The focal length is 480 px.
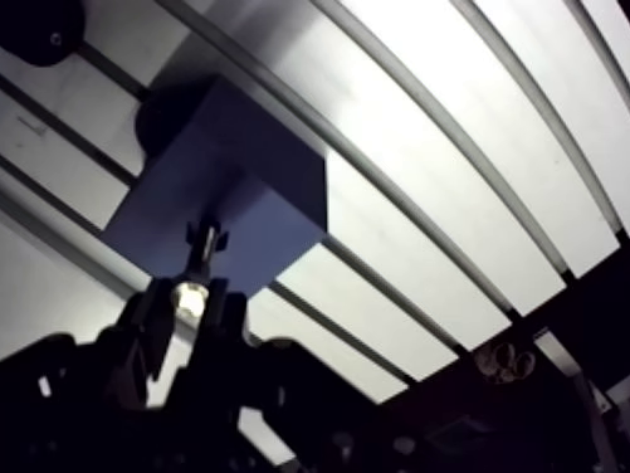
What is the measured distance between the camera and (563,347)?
176.6 centimetres

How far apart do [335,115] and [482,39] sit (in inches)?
3.46

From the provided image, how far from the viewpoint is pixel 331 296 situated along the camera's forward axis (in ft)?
1.046

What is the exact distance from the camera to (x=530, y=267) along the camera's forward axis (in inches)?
11.98

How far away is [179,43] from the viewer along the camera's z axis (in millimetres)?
224

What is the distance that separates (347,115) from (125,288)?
19.4 centimetres

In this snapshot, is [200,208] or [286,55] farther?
[286,55]

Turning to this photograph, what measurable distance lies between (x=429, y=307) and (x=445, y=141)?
0.122 m

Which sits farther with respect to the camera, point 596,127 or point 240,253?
point 596,127

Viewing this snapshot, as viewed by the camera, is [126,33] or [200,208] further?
[126,33]

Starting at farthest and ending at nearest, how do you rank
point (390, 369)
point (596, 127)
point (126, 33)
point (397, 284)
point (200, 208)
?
point (390, 369), point (397, 284), point (596, 127), point (126, 33), point (200, 208)

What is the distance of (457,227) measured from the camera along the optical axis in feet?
0.940

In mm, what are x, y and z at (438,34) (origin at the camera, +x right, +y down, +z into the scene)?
(63, -101, 221)

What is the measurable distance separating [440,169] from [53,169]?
232mm

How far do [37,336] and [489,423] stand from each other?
2.228 metres

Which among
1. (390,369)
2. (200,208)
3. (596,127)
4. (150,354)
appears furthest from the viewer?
(390,369)

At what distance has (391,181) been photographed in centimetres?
28.0

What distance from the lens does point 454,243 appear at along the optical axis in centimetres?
30.5

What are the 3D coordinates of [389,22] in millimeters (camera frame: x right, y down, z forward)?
(38, -105, 218)

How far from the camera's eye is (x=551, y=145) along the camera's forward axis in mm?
253

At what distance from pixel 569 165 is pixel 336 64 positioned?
151mm

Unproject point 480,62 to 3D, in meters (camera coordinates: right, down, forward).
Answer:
(0.087, -0.090, 0.228)

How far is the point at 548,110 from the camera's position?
0.816 feet
